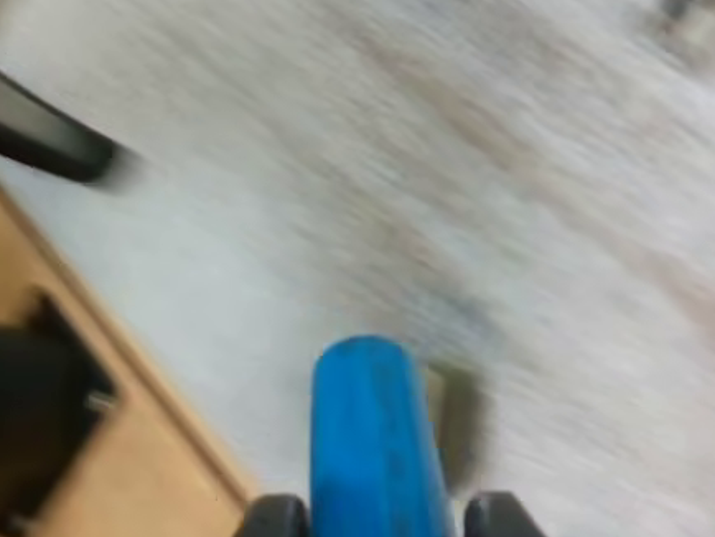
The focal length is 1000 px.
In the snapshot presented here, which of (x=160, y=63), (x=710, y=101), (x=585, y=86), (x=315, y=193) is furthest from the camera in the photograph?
(x=160, y=63)

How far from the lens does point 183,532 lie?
15.36 inches

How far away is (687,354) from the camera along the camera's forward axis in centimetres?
28.6

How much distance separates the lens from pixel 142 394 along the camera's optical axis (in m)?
0.415

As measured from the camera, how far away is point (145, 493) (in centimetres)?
40.6

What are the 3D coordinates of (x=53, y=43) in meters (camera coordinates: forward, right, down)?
(0.480, -0.145, -0.108)

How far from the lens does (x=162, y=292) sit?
1.356ft

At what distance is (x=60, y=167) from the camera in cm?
15.4

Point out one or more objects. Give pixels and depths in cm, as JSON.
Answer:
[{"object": "bright blue cylinder", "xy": [381, 493], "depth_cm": 11.1}]

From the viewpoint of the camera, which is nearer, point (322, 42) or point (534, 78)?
point (534, 78)

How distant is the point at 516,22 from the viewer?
1.087 feet

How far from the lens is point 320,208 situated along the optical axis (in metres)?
0.370

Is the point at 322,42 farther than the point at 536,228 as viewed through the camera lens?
Yes

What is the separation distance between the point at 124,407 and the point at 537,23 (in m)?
0.228

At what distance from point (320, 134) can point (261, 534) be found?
0.943 ft

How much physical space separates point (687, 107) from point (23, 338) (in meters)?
0.284

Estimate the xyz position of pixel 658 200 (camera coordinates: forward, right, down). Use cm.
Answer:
(29.6, 8.8, -2.0)

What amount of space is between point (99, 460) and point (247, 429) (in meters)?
0.086
